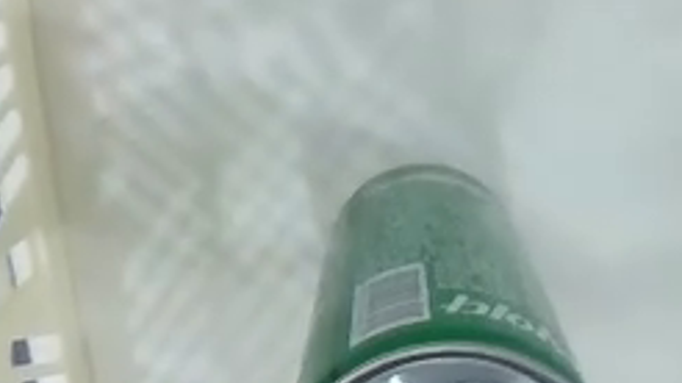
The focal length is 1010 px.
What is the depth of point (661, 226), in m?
0.267
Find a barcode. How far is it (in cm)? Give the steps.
Pixel: (392, 298)
Edges: (352, 314), (425, 288)
Size in pixels = √((425 - 352)² + (314 - 288)²) = 77 px
Real size ≈ 1.3 cm
Distance from the camera = focal length · real size / size in pixels = 1010 · 1.3 / 77 = 17.1 cm
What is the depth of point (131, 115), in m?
0.264
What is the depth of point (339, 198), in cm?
26.8
